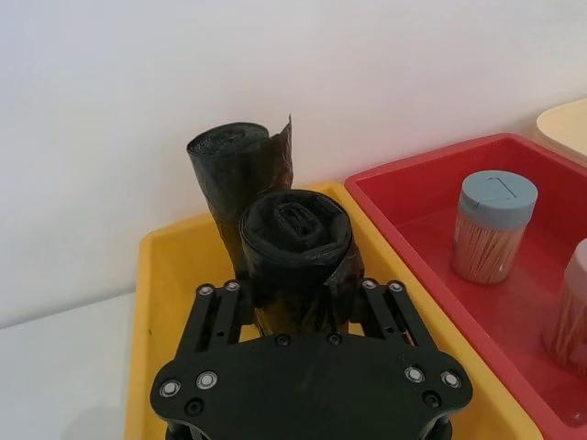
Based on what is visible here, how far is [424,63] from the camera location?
341mm

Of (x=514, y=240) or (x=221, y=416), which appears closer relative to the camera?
(x=221, y=416)

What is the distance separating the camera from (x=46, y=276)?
1.091ft

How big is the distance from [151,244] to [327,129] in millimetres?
191

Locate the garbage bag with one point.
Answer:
(296, 228)

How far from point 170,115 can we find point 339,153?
159mm

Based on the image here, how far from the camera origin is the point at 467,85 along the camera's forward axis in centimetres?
36.6

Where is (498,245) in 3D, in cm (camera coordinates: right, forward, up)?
(15.6, 27.4, -2.4)

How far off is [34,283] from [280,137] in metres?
0.29

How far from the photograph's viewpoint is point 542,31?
0.36 m

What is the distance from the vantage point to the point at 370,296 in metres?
0.15

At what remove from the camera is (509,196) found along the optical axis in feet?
0.85

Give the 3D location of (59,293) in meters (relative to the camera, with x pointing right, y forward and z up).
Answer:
(-0.230, 0.349, -0.077)

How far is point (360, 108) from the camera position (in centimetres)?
34.1

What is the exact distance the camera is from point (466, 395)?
3.87 inches

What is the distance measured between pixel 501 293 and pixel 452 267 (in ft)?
0.14

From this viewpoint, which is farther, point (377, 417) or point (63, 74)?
point (63, 74)

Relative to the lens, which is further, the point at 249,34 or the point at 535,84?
the point at 535,84
